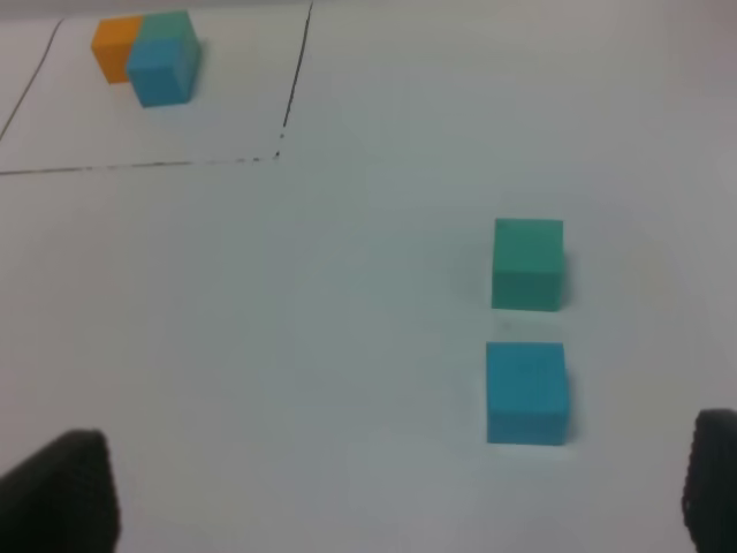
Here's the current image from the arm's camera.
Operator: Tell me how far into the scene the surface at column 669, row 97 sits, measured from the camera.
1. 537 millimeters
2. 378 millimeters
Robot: 1
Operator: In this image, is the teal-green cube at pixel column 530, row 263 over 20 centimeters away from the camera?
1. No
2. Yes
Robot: 2
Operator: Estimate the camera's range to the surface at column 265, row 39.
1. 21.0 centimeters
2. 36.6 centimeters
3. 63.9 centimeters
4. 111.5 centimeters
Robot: 3
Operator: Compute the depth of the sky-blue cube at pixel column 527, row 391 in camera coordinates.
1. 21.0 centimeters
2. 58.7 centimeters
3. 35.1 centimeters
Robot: 3
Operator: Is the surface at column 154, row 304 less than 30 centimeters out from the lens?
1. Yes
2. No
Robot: 2
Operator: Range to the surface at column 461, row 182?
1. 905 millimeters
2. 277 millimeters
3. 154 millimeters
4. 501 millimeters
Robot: 4
